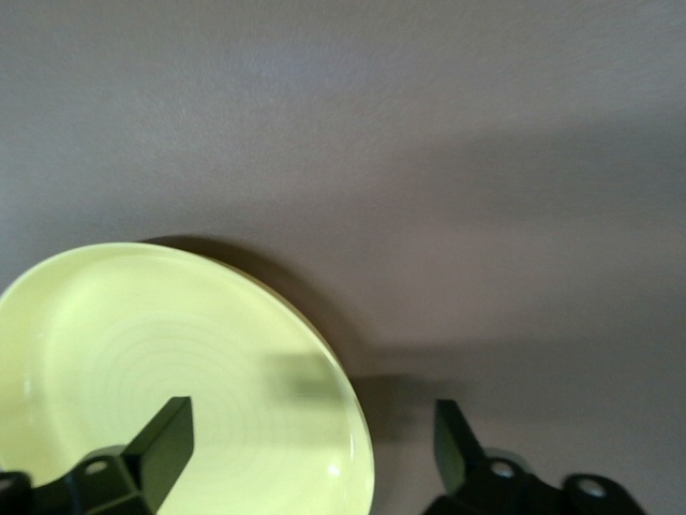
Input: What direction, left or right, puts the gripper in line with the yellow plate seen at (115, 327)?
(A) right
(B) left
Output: (B)
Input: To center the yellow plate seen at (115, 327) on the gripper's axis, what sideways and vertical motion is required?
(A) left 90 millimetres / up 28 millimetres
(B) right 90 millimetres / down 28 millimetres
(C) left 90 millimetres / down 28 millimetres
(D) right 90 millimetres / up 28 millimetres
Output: (A)
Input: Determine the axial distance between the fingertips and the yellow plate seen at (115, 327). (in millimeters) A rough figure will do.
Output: 20 millimetres.
